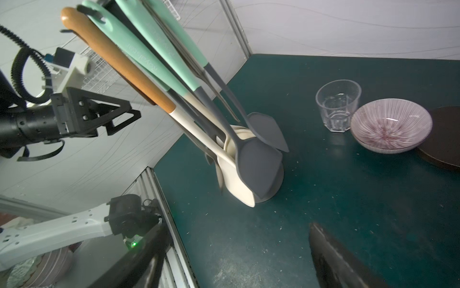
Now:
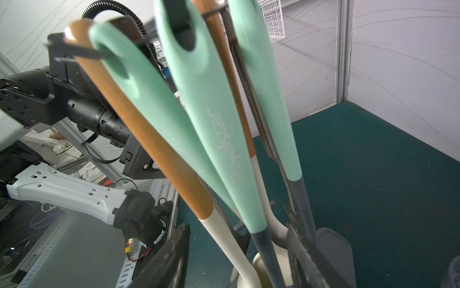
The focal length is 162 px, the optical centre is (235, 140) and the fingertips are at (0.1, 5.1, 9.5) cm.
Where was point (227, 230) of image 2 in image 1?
[192, 119]
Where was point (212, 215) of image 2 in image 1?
[176, 109]
